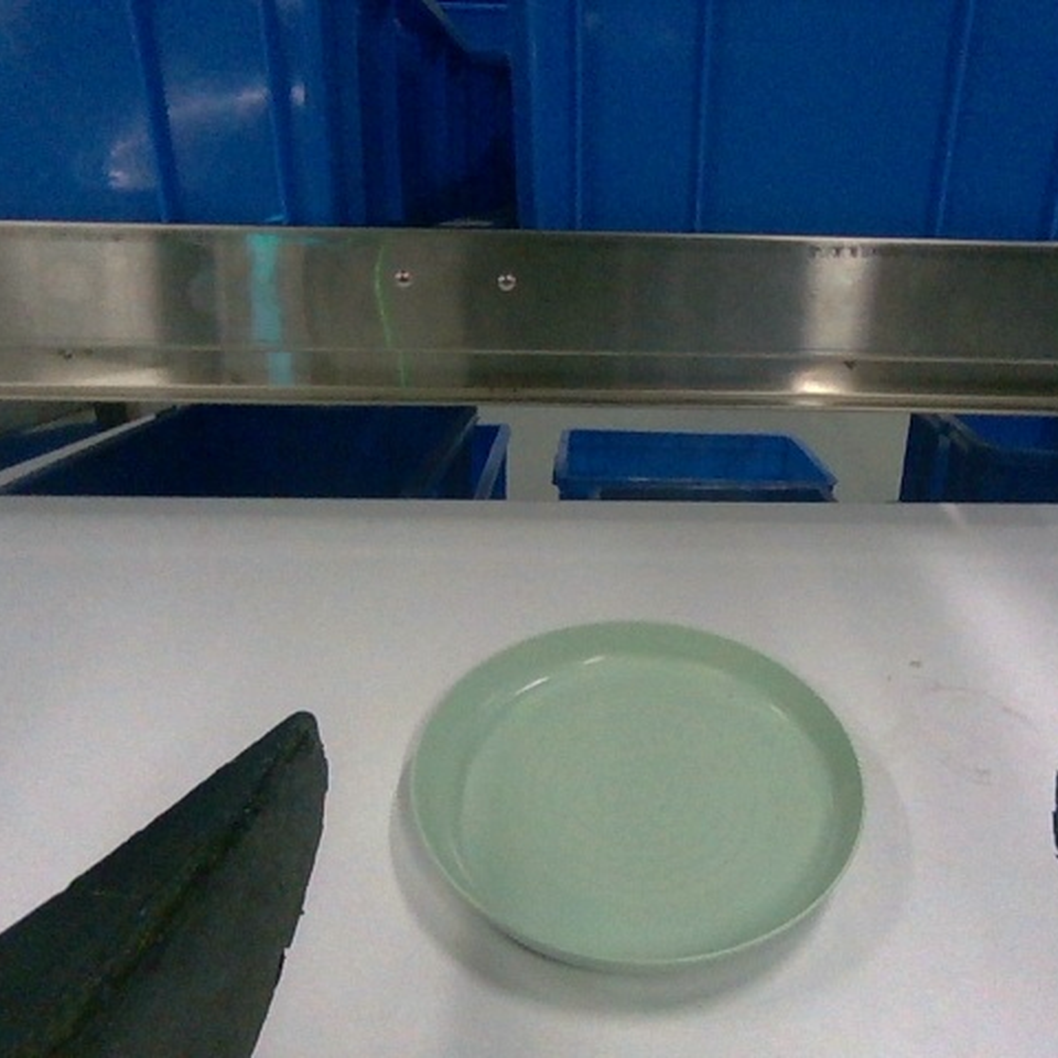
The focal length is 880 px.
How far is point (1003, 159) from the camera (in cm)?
47.7
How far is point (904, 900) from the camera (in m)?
0.330
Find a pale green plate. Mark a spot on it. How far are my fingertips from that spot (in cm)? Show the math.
Where the fingertips would meet: at (689, 745), depth ≈ 10.1 cm
Pale green plate: at (642, 781), depth ≈ 37.7 cm
Ahead = object depth - fingertip depth = 37.7 - 10.1 = 27.6 cm
Right of the fingertips ≈ 0.4 cm
Down from the fingertips ≈ 7.8 cm
Distance = sqrt(ahead^2 + right^2 + down^2) = sqrt(27.6^2 + 0.4^2 + 7.8^2) = 28.7 cm
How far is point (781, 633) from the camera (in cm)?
47.8
